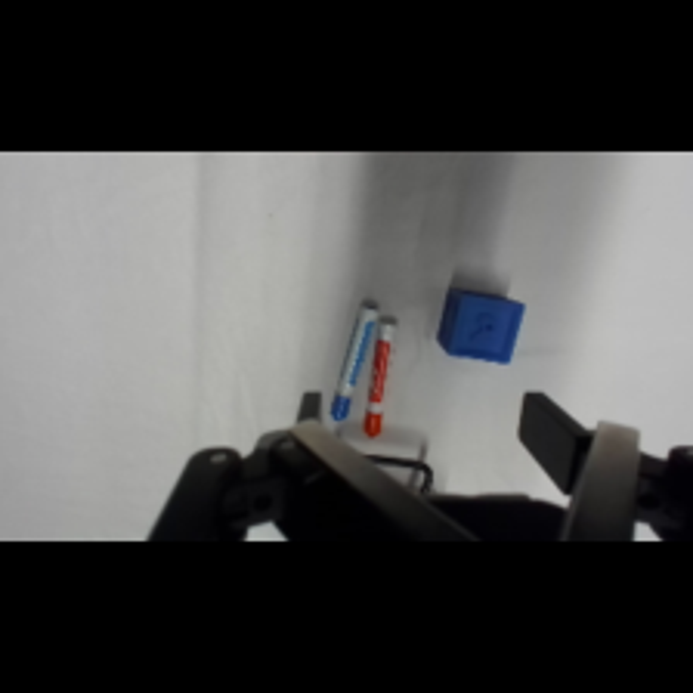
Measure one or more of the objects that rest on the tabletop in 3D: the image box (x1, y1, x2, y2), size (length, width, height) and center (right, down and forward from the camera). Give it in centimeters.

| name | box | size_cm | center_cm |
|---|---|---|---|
| blue cube | [439, 288, 526, 365] | [6.1, 5.7, 5.5] | [11.7, -2.1, 34.3] |

